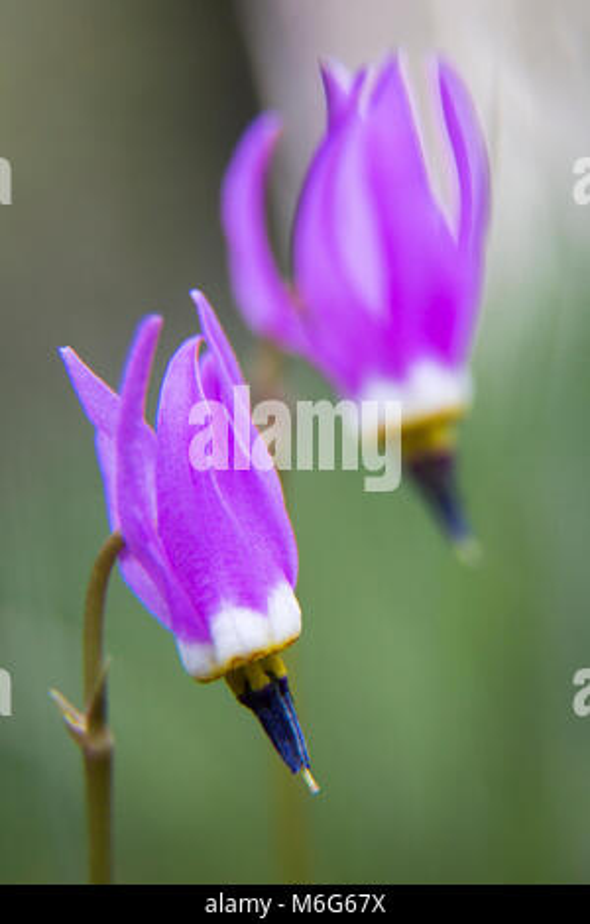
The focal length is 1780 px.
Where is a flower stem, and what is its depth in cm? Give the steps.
Position in the image: (95, 718)
Edges: (95, 883), (115, 533)
Span in pixels = sqrt((115 - 95)^2 + (883 - 533)^2) = 351 px
Actual span: about 1.7 cm
Depth = focal length * actual span / span in pixels = 1780 * 1.7 / 351 = 8.6 cm
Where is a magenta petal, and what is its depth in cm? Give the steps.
Position in the image: (144, 474)
Edges: (140, 325), (172, 624)
Span in pixels = sqrt((172 - 140)^2 + (624 - 325)^2) = 301 px
Actual span: about 1.4 cm
Depth = focal length * actual span / span in pixels = 1780 * 1.4 / 301 = 8.3 cm
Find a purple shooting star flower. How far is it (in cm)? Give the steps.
Position in the image: (372, 258)
Edges: (333, 65), (459, 541)
Span in pixels = sqrt((459 - 333)^2 + (541 - 65)^2) = 492 px
Actual span: about 3.0 cm
Depth = focal length * actual span / span in pixels = 1780 * 3.0 / 492 = 10.9 cm
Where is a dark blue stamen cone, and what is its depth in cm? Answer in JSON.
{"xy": [278, 720], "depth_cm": 8.8}
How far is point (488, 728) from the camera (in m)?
0.156
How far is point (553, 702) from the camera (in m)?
0.155
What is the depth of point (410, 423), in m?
0.111
